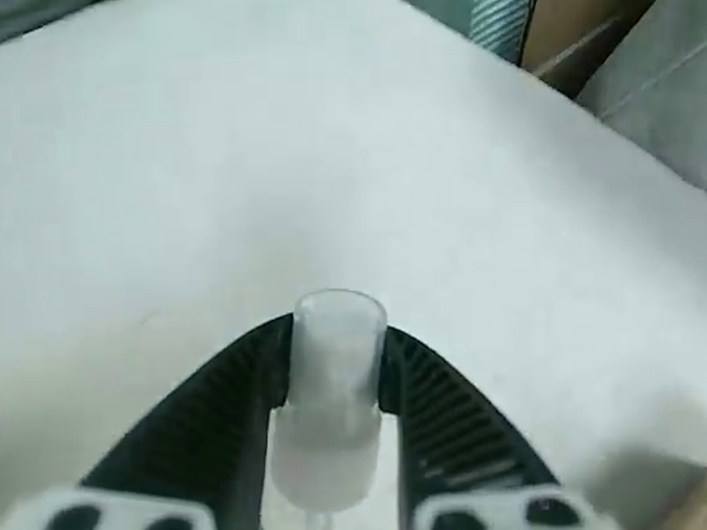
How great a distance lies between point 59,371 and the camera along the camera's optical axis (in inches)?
13.00

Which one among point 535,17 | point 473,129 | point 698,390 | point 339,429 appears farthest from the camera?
point 535,17

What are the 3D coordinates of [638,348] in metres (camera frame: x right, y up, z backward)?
(0.162, -0.047, -0.326)

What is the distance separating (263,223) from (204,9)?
0.754 ft

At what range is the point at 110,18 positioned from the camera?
0.484 m

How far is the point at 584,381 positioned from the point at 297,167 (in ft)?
0.748

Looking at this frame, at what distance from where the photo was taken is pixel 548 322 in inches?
13.21

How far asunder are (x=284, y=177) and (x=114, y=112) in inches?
5.73

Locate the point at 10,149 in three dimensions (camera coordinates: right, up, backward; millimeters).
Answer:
(-244, 82, -413)

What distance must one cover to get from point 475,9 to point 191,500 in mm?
935

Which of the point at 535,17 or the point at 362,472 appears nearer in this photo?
the point at 362,472

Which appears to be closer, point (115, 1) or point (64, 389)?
point (64, 389)

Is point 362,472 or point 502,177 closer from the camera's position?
point 362,472

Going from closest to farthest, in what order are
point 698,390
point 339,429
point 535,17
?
point 339,429 → point 698,390 → point 535,17

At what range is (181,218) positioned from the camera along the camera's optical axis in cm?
38.1

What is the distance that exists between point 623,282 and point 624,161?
0.319 ft

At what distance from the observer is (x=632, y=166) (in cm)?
39.1

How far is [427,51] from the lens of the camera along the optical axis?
45.3 cm

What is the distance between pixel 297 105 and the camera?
0.429 metres

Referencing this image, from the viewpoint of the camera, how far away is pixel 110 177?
1.309 ft

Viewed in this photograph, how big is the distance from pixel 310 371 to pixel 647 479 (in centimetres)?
24.1

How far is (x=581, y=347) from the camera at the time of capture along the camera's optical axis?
327 millimetres

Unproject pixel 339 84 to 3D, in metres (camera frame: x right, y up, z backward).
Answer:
(-0.011, 0.139, -0.439)
